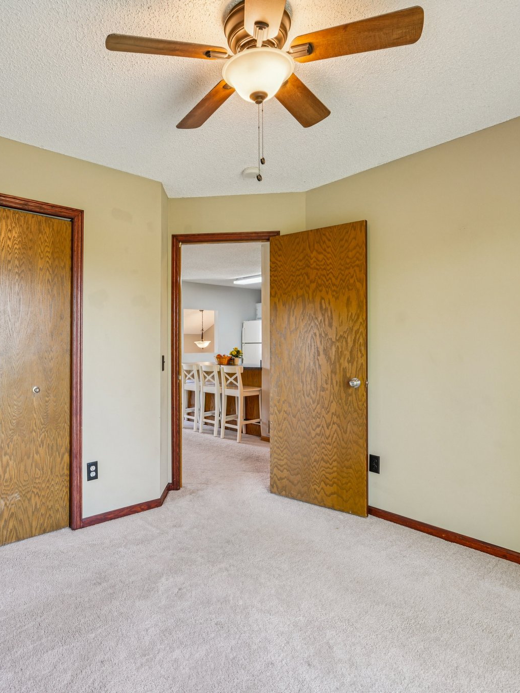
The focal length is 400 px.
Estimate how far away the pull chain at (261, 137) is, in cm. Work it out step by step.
Edge pixels: (261, 102), (260, 181)
Physical span ≈ 29.0 cm
Span in the image = √((261 - 260)² + (181 - 102)²) = 79 px
Depth = focal length × physical span / span in the image = 400 × 29.0 / 79 = 146.8 cm
